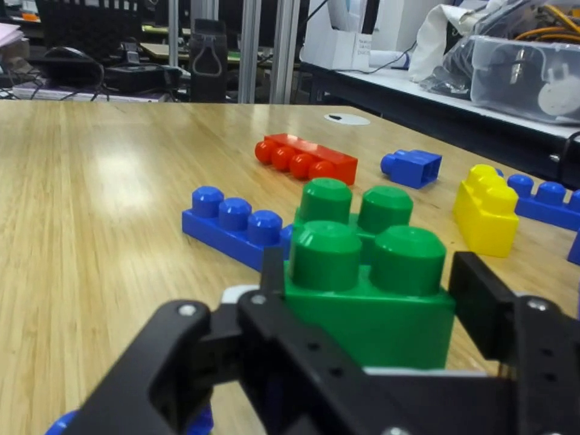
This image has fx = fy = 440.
(1) Straight-line distance, the small brick @ (387,206) to the block @ (371,319)?
Options: 120 mm | 255 mm | 57 mm
Solution: 57 mm
(2) Straight-line distance, the spot at (432,59) to the spot at (519,125)?
Options: 1309 mm | 842 mm | 541 mm | 348 mm
Solution: 541 mm
(3) Straight-line distance, the spot at (365,76) to the spot at (62,400)?
Options: 1286 mm | 298 mm | 619 mm | 143 mm
Solution: 1286 mm
